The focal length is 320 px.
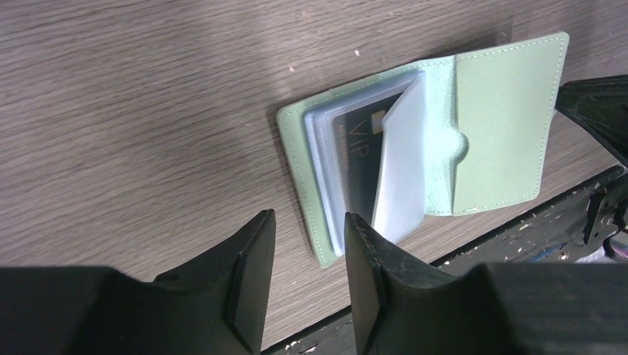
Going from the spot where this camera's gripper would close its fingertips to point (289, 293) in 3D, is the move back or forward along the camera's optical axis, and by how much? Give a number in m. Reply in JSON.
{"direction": "forward", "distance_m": 0.058}

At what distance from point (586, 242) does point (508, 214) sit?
151mm

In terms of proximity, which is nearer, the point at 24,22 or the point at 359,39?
the point at 24,22

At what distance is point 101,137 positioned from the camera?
0.128 m

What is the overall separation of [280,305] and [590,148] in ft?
0.972

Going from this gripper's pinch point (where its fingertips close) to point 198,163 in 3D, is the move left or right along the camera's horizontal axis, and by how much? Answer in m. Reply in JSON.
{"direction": "left", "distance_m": 0.051}

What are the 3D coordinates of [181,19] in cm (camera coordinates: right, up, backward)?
(-5.1, 6.1, -12.2)

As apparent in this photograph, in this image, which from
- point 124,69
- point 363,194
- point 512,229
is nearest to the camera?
point 124,69

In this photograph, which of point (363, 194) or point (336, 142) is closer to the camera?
point (336, 142)

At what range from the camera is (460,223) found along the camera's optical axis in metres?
0.248

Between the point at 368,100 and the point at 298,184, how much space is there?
0.184 feet

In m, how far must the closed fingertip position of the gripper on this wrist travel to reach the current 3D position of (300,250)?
0.052

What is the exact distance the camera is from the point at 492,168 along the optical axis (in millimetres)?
194

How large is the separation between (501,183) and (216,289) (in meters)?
0.196

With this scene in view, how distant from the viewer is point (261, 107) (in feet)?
0.489

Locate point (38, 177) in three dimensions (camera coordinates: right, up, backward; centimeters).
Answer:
(-10.9, 0.0, -12.5)

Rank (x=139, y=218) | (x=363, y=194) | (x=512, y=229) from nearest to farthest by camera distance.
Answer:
(x=139, y=218) → (x=363, y=194) → (x=512, y=229)

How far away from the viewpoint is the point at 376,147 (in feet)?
0.560

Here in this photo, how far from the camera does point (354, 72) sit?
0.524 ft

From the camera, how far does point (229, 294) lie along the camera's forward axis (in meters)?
0.070

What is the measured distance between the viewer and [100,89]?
0.398ft

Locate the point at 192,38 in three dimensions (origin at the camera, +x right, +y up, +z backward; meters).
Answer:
(-0.048, 0.056, -0.126)

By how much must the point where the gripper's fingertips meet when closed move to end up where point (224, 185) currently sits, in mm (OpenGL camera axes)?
(-41, 15, -8)

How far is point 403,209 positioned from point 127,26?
166mm

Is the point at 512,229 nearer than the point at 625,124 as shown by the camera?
No

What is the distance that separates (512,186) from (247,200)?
0.540 feet

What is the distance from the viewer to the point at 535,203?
28.0 centimetres
